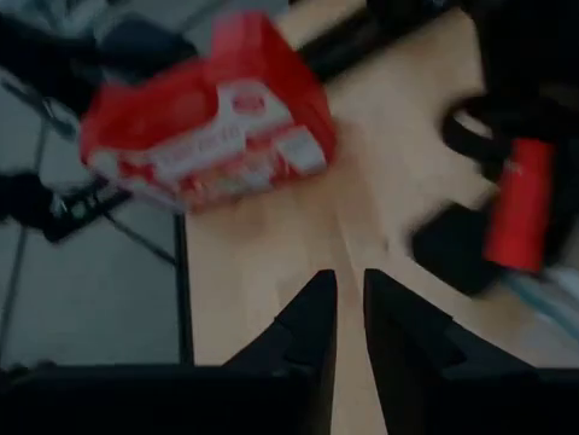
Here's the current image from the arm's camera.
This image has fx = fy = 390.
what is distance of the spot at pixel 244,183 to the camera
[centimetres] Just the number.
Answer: 46.0
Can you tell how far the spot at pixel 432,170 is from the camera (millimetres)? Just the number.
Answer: 376
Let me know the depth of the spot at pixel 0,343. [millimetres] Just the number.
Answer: 1992
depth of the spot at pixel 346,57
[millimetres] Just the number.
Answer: 478
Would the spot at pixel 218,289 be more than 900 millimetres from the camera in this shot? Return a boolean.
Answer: False
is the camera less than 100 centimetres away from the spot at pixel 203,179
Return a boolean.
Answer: True
